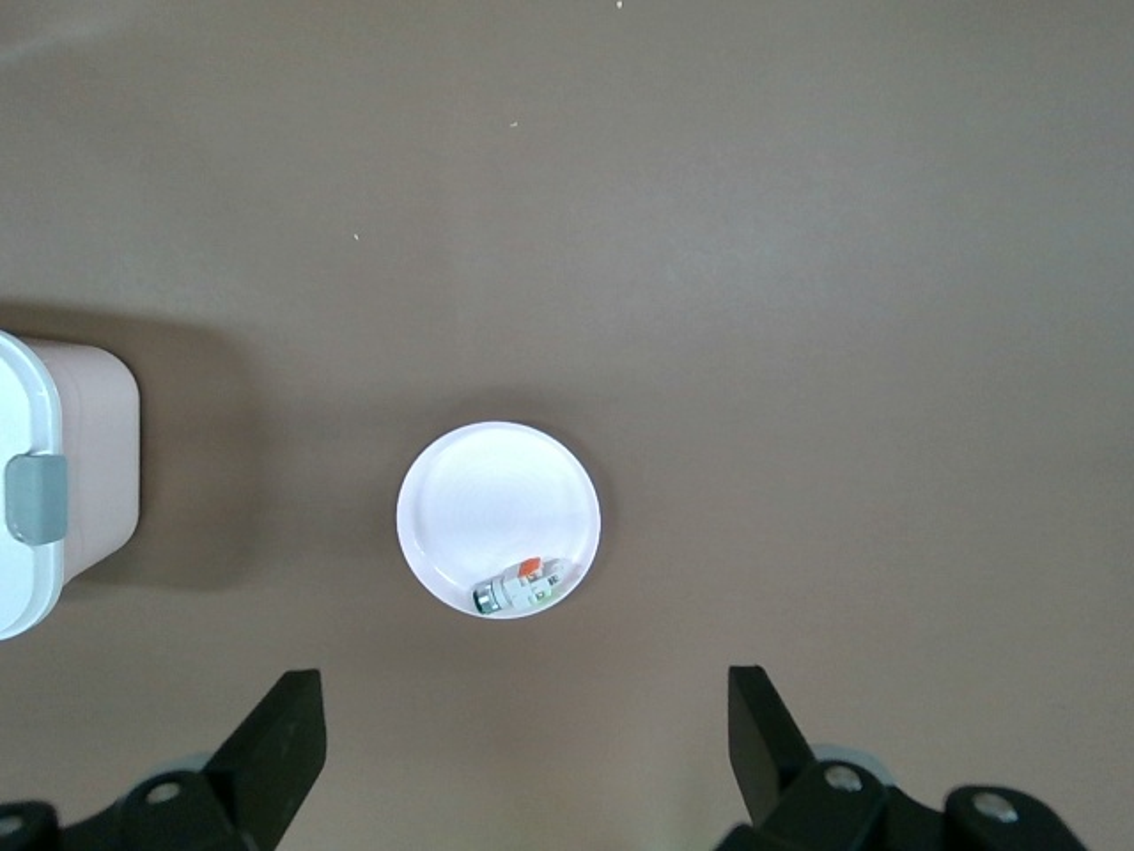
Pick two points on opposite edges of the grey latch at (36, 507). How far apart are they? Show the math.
Physical size ≈ 6.7 cm
Edges: (36, 452), (36, 545)
Apparent size = 545 - 452 = 93 px
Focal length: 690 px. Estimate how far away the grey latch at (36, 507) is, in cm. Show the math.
Depth = focal length * physical size / apparent size = 690 * 6.7 / 93 = 49.7 cm
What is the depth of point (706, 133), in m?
0.570
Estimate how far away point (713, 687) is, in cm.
65.0
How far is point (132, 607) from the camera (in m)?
0.664
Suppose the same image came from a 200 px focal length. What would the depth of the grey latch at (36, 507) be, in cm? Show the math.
Depth = focal length * physical size / apparent size = 200 * 6.7 / 93 = 14.4 cm
